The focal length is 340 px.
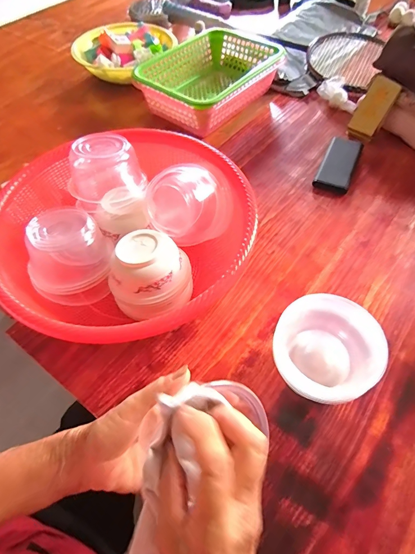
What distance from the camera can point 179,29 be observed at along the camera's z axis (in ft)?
3.567

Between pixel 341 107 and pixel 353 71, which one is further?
pixel 353 71

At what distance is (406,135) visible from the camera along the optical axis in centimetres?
67.2

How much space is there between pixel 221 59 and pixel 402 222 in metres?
0.607

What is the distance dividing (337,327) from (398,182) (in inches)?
15.64

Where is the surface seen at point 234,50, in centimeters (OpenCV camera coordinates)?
(6.6, -55.7, 83.5)

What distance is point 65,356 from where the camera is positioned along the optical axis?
1.507ft

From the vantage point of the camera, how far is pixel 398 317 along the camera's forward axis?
479mm

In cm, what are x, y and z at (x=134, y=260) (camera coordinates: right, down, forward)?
(-9.0, -2.0, 42.0)

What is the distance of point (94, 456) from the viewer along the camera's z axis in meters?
0.281

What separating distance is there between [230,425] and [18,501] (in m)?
0.200

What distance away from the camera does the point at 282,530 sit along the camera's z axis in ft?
1.163

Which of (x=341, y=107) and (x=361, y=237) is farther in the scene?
(x=341, y=107)

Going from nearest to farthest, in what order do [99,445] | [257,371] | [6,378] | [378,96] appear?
[99,445], [257,371], [378,96], [6,378]

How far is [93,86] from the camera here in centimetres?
86.1

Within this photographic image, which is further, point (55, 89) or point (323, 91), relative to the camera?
point (55, 89)

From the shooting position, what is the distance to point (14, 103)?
31.92 inches

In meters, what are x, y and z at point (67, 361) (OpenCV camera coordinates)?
(-0.190, 0.114, 0.457)

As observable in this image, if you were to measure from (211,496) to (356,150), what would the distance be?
2.252 feet

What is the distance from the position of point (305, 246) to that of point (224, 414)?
383mm

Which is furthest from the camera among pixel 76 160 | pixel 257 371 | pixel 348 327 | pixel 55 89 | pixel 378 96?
pixel 55 89

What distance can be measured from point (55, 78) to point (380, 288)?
3.031 feet

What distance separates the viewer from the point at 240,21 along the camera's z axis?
1.098 meters
